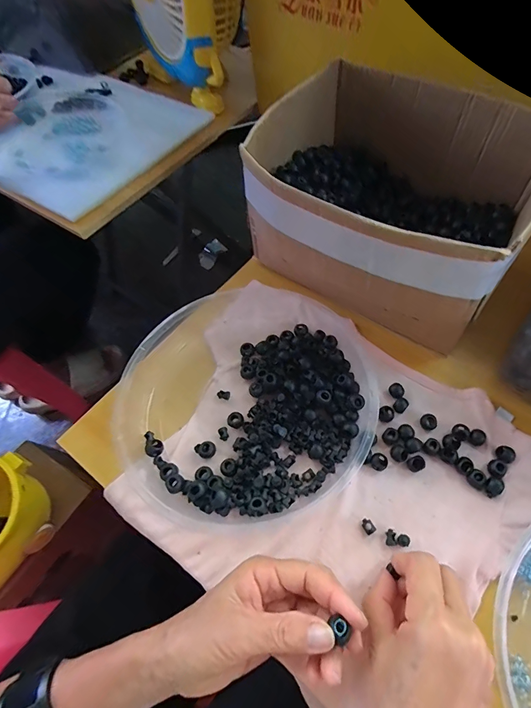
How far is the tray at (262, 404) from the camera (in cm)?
35.4
